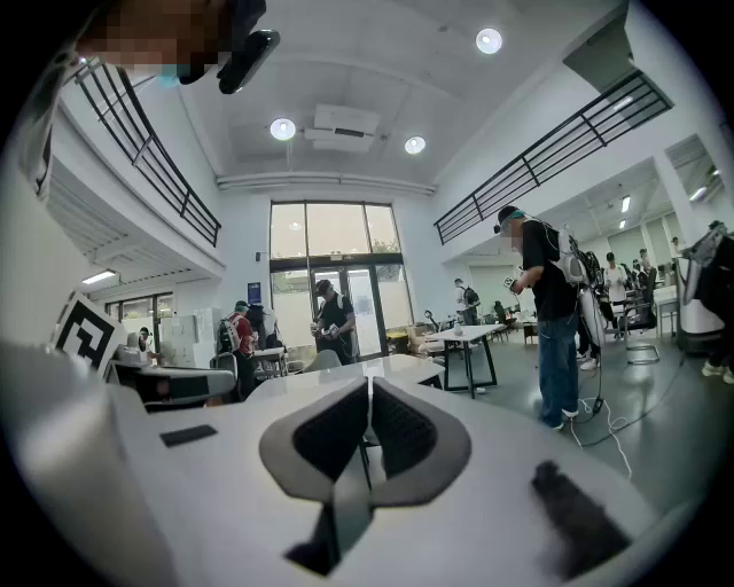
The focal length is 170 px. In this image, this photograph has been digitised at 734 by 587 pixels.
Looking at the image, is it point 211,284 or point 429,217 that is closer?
point 211,284

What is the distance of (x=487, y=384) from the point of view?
1790 mm

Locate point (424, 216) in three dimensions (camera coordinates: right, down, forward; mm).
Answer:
(1831, -2553, 5317)

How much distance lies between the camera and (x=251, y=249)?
11.760ft

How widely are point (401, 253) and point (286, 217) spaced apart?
3464mm

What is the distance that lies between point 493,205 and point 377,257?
10.642 feet

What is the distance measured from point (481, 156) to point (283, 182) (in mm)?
5142

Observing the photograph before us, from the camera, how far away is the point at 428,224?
5295 millimetres

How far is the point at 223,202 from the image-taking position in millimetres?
3441

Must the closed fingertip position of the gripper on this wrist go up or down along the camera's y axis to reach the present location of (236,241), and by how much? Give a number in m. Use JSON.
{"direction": "up", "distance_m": 1.302}

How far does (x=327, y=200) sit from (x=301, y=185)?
889 mm

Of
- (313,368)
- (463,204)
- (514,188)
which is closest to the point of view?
(313,368)

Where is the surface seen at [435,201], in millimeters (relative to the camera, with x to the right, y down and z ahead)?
(2219, -3113, 5255)

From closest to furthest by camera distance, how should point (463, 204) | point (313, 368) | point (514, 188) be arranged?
point (313, 368)
point (514, 188)
point (463, 204)

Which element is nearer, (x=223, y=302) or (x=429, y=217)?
(x=223, y=302)

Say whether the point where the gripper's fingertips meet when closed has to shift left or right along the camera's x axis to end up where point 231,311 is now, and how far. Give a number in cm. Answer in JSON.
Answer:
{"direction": "left", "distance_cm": 303.8}

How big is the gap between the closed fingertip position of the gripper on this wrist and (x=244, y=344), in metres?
2.660

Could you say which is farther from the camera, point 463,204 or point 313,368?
point 463,204

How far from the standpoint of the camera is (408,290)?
4.902 metres

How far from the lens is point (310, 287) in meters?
4.142

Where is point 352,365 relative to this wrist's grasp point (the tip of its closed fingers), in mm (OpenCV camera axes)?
(-141, 579, 1340)

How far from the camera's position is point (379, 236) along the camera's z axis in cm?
503.1

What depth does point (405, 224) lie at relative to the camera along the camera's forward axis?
504.1 centimetres

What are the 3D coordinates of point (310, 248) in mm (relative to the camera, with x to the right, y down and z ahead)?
(-1546, -1171, 4302)

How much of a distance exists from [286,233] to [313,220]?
839 millimetres

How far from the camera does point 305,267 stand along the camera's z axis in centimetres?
414.6

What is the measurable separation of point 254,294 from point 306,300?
1.233 meters
